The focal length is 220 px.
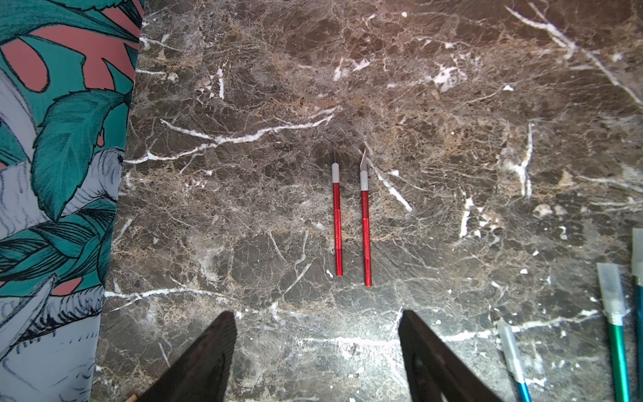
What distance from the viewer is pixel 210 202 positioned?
279 millimetres

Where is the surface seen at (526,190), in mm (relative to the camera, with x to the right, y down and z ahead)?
(213, -4, 226)

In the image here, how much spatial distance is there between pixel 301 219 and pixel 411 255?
12.4 centimetres

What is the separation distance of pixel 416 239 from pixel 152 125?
14.01 inches

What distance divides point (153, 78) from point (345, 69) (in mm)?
260

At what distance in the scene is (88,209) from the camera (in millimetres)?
313

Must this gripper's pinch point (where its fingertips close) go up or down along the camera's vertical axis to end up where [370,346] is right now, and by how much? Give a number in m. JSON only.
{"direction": "down", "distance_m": 0.097}

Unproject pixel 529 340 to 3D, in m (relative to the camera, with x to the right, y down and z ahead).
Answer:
(0.205, 0.130, 0.215)

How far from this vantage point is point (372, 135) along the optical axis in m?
0.255

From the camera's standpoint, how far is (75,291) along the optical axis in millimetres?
304

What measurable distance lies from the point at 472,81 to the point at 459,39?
1.91 inches

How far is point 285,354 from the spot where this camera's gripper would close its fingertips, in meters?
0.193

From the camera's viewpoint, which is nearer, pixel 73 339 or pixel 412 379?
pixel 412 379

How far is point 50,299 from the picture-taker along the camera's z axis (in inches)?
10.87

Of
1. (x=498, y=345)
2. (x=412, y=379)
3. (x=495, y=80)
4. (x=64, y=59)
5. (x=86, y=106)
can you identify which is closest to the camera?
(x=412, y=379)

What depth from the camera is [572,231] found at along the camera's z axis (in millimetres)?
217

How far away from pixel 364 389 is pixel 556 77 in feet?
1.178

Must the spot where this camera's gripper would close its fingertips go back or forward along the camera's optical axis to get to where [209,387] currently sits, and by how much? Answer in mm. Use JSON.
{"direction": "back", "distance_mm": 17}

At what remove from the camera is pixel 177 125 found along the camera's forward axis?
0.296 metres

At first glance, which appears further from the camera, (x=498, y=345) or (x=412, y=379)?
(x=498, y=345)

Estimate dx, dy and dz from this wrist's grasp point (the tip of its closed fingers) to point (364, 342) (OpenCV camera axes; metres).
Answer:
(0.051, 0.094, 0.142)

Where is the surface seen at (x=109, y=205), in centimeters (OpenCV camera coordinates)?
(-31.1, 1.5, 34.0)

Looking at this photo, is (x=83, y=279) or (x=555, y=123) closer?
(x=555, y=123)

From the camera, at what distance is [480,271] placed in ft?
0.742

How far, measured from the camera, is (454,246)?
23.2 cm

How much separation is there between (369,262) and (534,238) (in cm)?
16.2

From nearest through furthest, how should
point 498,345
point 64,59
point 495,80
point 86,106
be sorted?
point 498,345 < point 495,80 < point 64,59 < point 86,106
